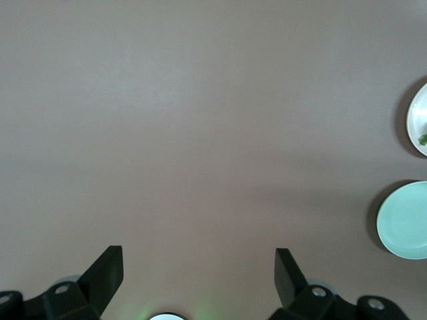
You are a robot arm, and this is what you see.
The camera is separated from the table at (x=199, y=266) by 68.1 centimeters.
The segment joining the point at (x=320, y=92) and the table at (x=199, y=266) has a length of 52.7 centimeters.
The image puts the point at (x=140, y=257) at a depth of 68.3 centimeters.
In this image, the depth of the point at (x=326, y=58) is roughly 57.8 centimeters.
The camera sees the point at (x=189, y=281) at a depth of 69.0 centimeters.
